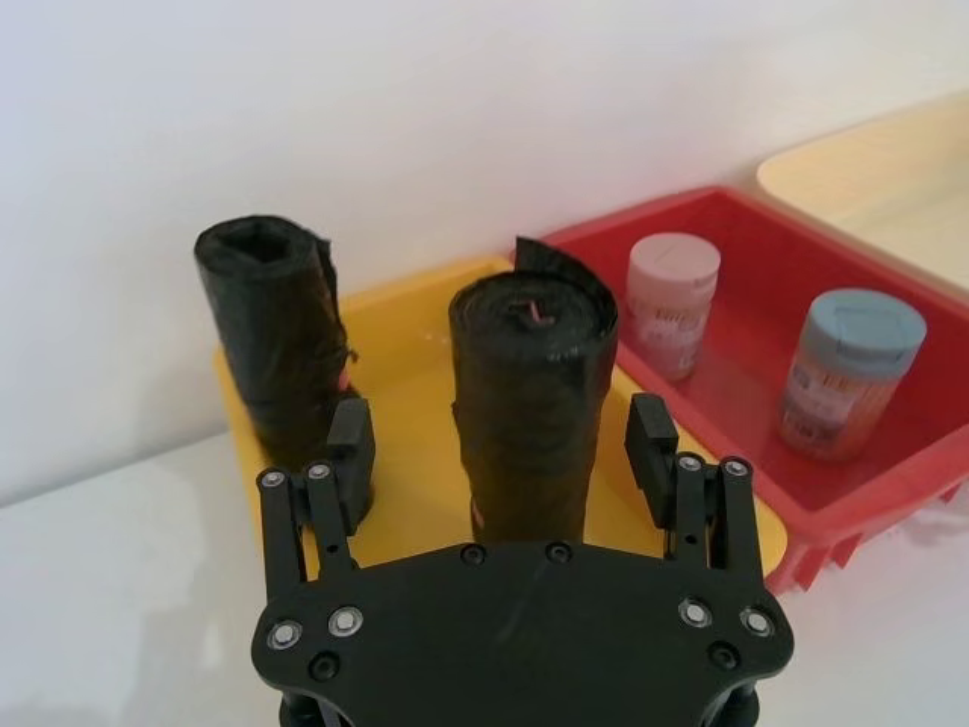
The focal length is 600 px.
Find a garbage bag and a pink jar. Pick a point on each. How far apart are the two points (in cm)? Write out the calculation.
Garbage bag: at (536, 326), depth ≈ 17.0 cm
Pink jar: at (674, 265), depth ≈ 33.9 cm
Offset in the image plane ≈ 10.4 cm
Depth offset = 33.9 − 17.0 = 16.9 cm
Total distance = √(offset in the image plane² + depth offset²) = √(10.4² + 16.9²) = 19.8 cm
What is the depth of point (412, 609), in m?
0.107
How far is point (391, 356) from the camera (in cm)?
36.9
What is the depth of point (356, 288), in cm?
34.8
